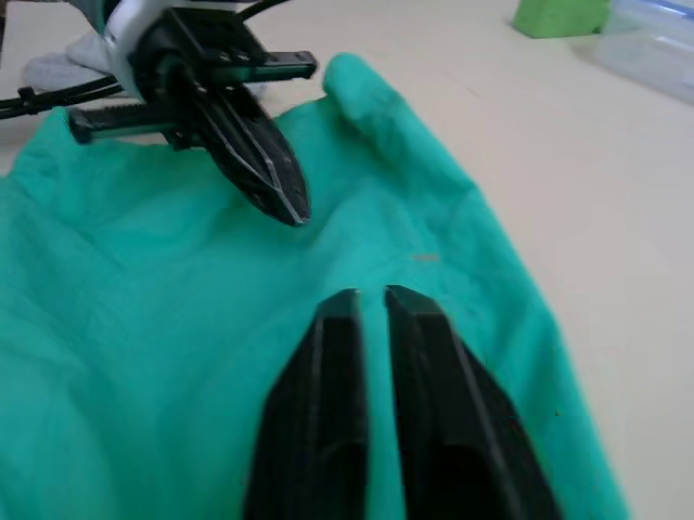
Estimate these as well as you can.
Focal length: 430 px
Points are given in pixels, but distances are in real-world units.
What distance separates the point at (21, 156) from the point at (522, 284)? No need to be exact.
Close to 25 centimetres.
Camera distance of the point at (434, 310)? No need to be exact.
8 centimetres from the camera.
How far away does the point at (21, 156) sit from the point where this was shot? No need to be exact.
Roughly 22 centimetres from the viewpoint.
How far into the scene is the point at (445, 338), counting from the camera? No need to be exact.
It's about 7 centimetres away.
How far is the point at (560, 355) from where the picture was taken? No need to be exact.
The camera is 13 centimetres from the point at (560, 355).
Measure the point at (434, 310) to the point at (560, 355), straight line. No need to be exact.
Around 7 centimetres.
Distance of the point at (105, 268) from the lens? No need to be exact.
Estimated at 18 centimetres.
From where this photo was taken, how far away is the point at (522, 284)? No need to be exact.
The camera is 15 centimetres from the point at (522, 284).
